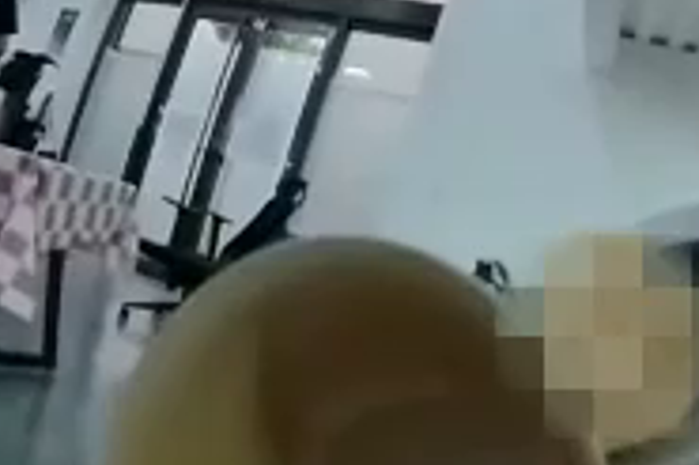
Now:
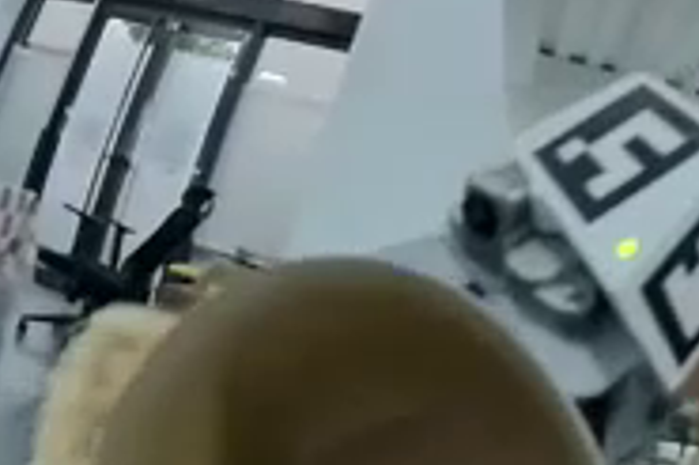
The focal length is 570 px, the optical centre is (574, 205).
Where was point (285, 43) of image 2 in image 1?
[369, 37]
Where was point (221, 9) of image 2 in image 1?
[304, 6]
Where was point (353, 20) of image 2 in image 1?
[434, 11]
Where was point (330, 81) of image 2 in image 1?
[414, 72]
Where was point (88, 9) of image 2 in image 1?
[176, 11]
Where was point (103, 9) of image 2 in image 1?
[191, 11]
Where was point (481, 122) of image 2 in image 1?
[565, 108]
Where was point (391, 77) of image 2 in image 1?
[473, 66]
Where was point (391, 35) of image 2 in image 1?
[472, 25]
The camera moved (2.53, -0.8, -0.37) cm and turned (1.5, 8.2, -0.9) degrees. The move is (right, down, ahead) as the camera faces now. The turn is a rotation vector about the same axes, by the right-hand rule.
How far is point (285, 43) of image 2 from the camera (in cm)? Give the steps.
Match in image 1: (369, 37)
Lens distortion: too large to triangulate
Depth by eye ≈ 427.0 cm
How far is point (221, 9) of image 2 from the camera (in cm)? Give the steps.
Match in image 1: (304, 6)
Lens distortion: too large to triangulate
Depth by eye ≈ 417.0 cm
